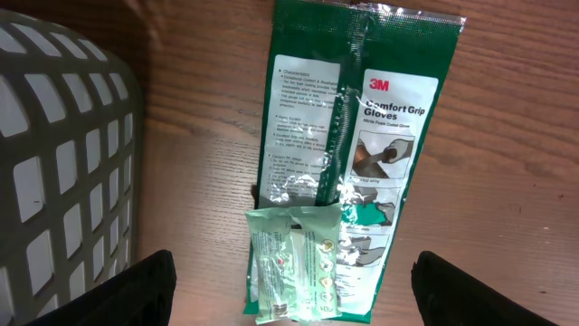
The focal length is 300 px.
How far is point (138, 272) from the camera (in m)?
0.079
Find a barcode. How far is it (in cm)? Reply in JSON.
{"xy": [278, 308], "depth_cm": 27.8}
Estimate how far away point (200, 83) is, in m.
0.238
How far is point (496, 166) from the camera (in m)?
0.266
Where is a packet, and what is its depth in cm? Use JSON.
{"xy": [360, 55], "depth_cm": 22.4}
